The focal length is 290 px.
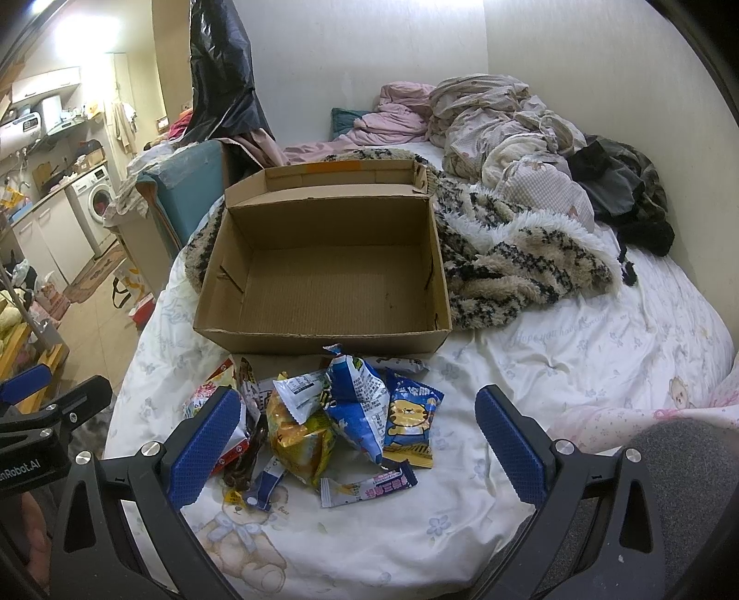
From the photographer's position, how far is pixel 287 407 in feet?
0.738

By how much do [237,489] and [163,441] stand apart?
0.420 ft

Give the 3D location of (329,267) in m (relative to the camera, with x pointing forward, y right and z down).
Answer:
(0.423, -0.044, -0.060)

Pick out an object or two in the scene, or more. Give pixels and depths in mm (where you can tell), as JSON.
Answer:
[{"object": "white bear-print quilt", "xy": [531, 369], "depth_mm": 296}, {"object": "bare cardboard box", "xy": [324, 332]}]

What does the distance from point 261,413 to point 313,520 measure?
0.121m

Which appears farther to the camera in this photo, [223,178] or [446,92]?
[446,92]

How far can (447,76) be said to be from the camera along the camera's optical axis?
1218 mm

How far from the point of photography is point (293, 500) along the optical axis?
22.0cm

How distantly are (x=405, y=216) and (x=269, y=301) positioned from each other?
227 mm

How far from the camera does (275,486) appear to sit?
230 millimetres

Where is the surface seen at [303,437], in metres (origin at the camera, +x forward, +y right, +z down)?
(0.210, -0.044, 0.105)

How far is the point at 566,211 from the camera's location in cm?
45.2

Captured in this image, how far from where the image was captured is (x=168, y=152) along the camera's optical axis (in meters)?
0.768

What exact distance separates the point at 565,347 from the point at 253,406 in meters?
0.394

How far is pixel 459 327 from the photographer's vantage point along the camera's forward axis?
354 millimetres

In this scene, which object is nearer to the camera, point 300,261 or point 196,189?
point 300,261

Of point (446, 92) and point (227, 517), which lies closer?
point (227, 517)

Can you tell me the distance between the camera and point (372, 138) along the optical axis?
1.272 metres
